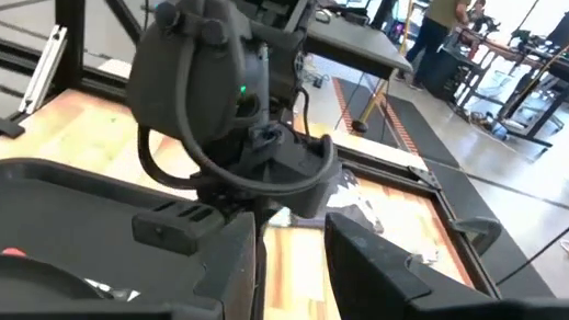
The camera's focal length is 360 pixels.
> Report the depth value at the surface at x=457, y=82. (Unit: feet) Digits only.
14.4
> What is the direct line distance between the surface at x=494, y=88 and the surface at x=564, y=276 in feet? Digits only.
9.0
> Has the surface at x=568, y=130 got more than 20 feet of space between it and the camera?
No
